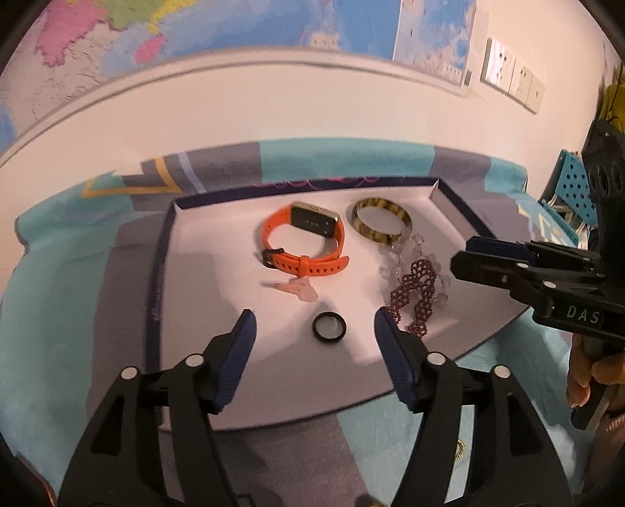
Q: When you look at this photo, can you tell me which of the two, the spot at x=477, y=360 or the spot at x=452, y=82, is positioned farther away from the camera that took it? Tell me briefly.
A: The spot at x=452, y=82 is more distant.
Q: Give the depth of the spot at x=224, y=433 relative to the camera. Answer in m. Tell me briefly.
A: Depth: 0.098 m.
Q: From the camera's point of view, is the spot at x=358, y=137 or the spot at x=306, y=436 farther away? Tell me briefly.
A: The spot at x=358, y=137 sits farther back.
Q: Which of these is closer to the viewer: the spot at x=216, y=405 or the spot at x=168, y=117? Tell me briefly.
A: I'd say the spot at x=216, y=405.
